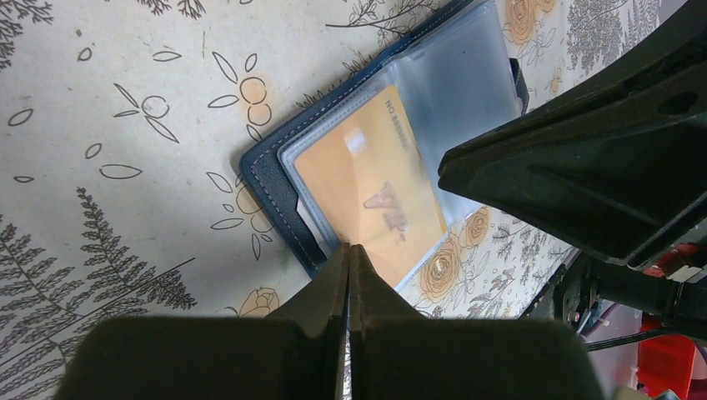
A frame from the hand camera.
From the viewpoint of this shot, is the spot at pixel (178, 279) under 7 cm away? No
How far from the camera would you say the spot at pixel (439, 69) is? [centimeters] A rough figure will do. 16 cm
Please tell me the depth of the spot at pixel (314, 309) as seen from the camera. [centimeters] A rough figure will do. 8 cm
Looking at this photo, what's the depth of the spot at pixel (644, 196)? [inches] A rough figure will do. 5 in
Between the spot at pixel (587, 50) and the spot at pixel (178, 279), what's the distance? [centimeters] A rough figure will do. 37 cm
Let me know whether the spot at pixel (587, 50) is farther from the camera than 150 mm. Yes
